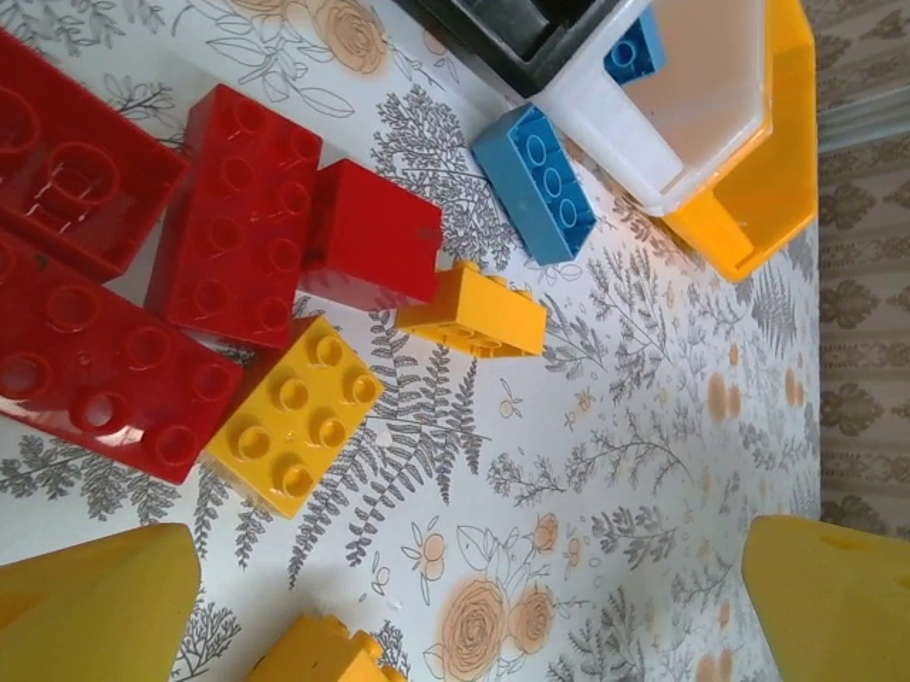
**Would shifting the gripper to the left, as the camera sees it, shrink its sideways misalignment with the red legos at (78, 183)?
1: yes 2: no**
1

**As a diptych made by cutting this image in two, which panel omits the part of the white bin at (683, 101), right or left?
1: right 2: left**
2

